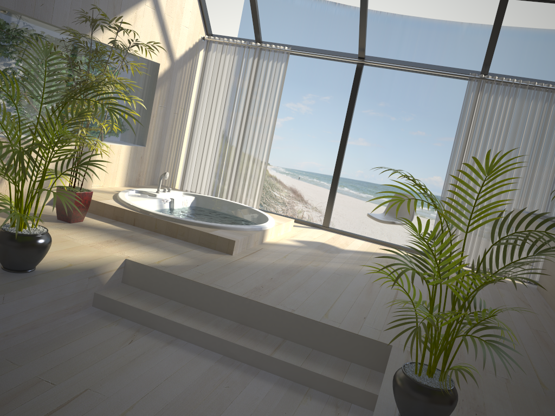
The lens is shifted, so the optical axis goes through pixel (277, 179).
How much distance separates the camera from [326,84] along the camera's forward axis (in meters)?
15.7

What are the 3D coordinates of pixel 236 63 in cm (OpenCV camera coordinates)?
(-52, -148, 615)

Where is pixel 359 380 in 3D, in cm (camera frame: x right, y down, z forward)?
(44, 109, 260)

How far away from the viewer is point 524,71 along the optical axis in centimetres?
1415

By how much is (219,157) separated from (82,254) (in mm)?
3137

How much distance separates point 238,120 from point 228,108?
7.9 inches

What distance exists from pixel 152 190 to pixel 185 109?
1.39 metres

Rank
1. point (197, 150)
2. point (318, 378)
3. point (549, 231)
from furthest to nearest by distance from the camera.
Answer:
point (197, 150)
point (549, 231)
point (318, 378)

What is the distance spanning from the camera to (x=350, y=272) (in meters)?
4.15

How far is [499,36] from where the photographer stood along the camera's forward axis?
14.5 m

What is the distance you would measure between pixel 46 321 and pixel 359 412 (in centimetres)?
178

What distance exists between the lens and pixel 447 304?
3.77 metres

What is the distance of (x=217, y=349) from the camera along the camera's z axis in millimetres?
2778

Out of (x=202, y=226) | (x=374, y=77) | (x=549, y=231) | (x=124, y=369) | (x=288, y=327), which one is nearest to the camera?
(x=124, y=369)

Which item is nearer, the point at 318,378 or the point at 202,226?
the point at 318,378

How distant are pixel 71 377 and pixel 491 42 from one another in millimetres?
4802

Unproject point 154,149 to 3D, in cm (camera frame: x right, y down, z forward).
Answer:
(-148, -36, 576)

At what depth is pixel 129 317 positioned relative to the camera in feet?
9.74

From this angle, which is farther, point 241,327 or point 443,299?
point 443,299

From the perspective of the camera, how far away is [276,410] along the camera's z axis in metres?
2.33

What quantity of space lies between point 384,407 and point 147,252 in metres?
2.11

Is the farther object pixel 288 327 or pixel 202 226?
pixel 202 226

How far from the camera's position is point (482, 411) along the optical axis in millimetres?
2172
